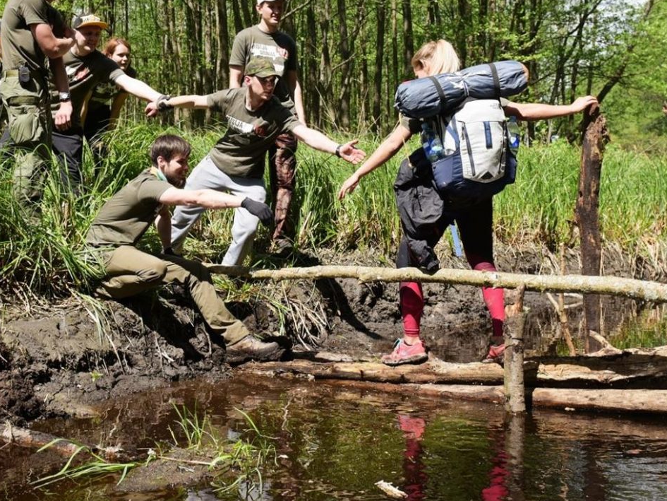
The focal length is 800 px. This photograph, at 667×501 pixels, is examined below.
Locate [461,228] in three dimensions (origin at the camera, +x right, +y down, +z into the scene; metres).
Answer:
(0.86, -0.16, 5.51)

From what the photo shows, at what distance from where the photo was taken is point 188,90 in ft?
71.3

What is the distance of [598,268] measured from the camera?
6609 millimetres

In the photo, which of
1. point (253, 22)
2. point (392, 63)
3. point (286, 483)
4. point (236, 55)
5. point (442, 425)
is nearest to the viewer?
point (286, 483)

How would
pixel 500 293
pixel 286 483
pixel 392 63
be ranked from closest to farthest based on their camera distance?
pixel 286 483, pixel 500 293, pixel 392 63

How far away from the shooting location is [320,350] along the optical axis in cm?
649

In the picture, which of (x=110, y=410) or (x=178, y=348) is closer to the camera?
(x=110, y=410)

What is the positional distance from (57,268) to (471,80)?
10.1ft

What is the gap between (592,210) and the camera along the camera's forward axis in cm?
649

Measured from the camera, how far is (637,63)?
2528cm

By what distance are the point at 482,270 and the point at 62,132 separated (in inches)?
134

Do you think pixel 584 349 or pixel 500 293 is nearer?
pixel 500 293

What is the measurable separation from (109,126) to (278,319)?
89.2 inches

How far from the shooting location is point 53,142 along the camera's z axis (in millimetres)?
6060

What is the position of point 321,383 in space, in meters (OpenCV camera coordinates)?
(-0.09, 0.93, 5.74)

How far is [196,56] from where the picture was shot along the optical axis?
20602 mm

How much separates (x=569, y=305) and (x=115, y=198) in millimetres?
5624

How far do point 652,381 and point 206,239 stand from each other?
3833 mm

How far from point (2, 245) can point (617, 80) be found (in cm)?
2245

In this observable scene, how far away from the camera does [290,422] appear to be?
4709mm

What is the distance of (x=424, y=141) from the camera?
521cm

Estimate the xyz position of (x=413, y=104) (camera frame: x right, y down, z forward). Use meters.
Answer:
(0.50, -0.91, 4.98)

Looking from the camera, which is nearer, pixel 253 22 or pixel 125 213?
pixel 125 213
